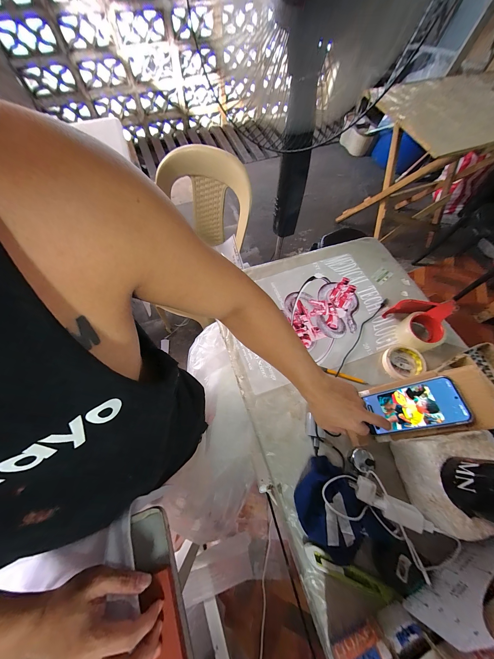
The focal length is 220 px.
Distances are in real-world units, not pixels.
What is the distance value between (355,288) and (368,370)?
0.832 feet

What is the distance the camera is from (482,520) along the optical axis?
0.352 meters

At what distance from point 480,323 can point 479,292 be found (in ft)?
0.916

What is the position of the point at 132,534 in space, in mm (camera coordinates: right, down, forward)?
(-170, 304, 332)

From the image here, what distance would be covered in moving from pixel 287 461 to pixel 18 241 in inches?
20.86

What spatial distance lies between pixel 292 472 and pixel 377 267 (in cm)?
63.3

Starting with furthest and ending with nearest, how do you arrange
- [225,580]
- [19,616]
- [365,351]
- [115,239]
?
[225,580] → [365,351] → [19,616] → [115,239]

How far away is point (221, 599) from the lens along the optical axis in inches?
35.60

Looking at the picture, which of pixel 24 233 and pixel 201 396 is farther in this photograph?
pixel 201 396

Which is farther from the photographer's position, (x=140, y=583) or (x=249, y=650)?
(x=249, y=650)

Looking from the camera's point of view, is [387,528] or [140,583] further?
[387,528]

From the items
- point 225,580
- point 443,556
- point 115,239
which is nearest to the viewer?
point 115,239

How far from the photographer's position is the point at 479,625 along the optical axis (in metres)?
0.289

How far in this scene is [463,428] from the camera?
1.243 ft

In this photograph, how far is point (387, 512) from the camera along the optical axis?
39.4cm

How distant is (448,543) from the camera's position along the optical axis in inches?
14.96

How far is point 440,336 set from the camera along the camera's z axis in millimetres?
553

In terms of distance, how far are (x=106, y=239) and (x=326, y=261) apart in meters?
0.686

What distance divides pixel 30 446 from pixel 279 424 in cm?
44.1

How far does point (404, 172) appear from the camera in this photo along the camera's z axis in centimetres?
204.4

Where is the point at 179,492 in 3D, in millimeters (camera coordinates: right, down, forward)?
(-181, 438, 603)

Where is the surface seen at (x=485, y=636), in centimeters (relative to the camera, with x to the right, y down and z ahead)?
(29.6, 38.0, 27.8)

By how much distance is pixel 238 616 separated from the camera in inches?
34.96
